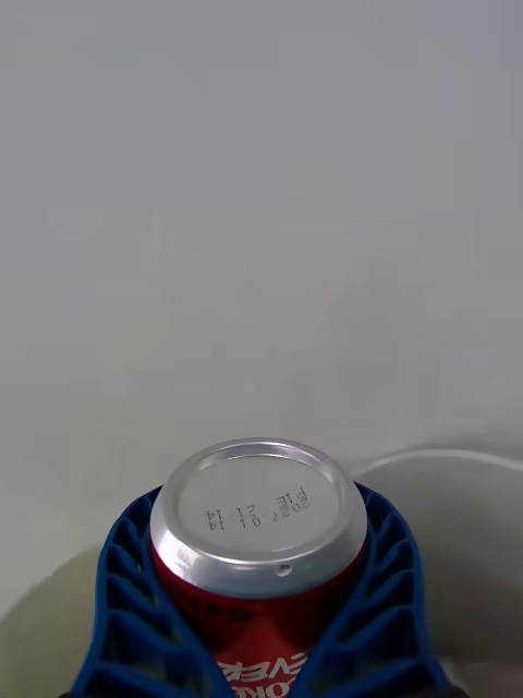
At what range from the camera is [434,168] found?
0.853 feet

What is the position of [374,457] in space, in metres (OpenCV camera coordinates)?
(0.084, 0.079, 0.314)

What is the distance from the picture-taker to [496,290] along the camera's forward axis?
0.274 meters

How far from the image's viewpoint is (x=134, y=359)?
1.015 ft

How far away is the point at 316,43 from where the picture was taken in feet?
0.811

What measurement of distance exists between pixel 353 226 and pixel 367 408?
0.407 feet

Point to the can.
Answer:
(258, 525)

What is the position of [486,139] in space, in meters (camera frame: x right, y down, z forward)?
(0.136, -0.127, 0.254)

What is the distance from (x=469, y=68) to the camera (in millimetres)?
246

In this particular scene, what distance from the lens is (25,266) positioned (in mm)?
294

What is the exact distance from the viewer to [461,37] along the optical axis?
9.53 inches

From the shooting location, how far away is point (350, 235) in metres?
0.274

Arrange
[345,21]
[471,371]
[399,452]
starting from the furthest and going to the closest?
[399,452], [471,371], [345,21]

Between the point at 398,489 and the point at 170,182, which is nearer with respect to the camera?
the point at 170,182

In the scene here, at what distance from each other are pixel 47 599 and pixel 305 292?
12.09 inches

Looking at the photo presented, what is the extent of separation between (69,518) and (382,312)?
300 mm

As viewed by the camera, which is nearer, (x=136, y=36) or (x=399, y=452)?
(x=136, y=36)

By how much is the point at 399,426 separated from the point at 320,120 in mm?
209
